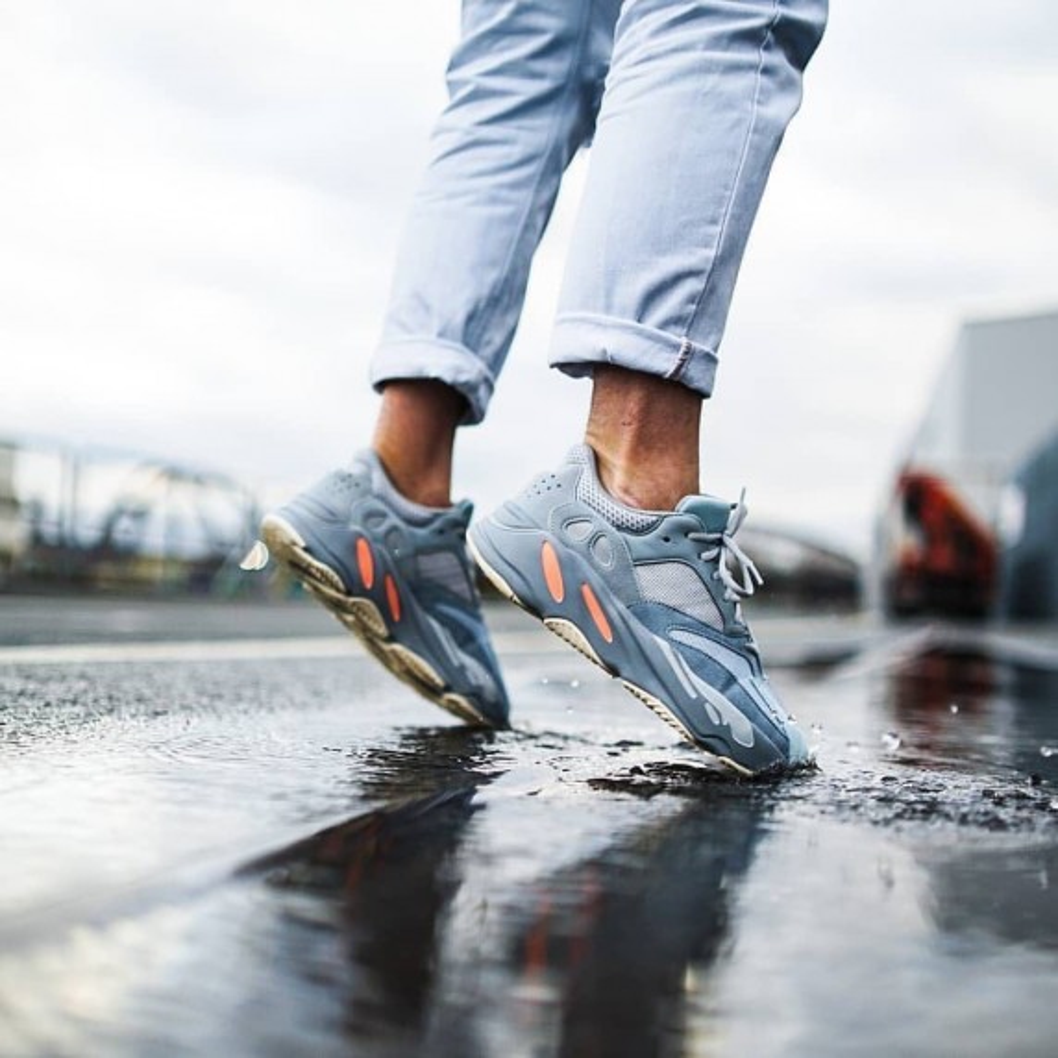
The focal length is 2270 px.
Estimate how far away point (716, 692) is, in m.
1.572
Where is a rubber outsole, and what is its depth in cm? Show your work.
Location: (592, 657)
Endpoints: (467, 546), (751, 775)
Apparent span = √((751 − 467)² + (775 − 546)²) = 365 px
Physical span ≈ 26.2 cm
Distance = focal length × physical span / apparent span = 2270 × 26.2 / 365 = 162.9 cm
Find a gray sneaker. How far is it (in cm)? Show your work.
Location: (646, 605)
Endpoints: (524, 494), (805, 757)
Apparent span = √((805 − 524)² + (757 − 494)²) = 385 px
Physical span ≈ 27.5 cm
Distance = focal length × physical span / apparent span = 2270 × 27.5 / 385 = 162.1 cm
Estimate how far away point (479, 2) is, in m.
1.924
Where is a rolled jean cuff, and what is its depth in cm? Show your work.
Location: (629, 350)
Endpoints: (553, 335), (714, 369)
Apparent span = √((714 − 553)² + (369 − 335)²) = 165 px
Physical span ≈ 11.7 cm
Distance = focal length × physical span / apparent span = 2270 × 11.7 / 165 = 161.0 cm
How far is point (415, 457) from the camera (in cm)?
185.3
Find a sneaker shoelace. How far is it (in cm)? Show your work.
Location: (731, 553)
Endpoints: (731, 507), (740, 620)
Apparent span = √((740 − 731)² + (620 − 507)²) = 113 px
Physical span ≈ 8.2 cm
Distance = focal length × physical span / apparent span = 2270 × 8.2 / 113 = 164.7 cm
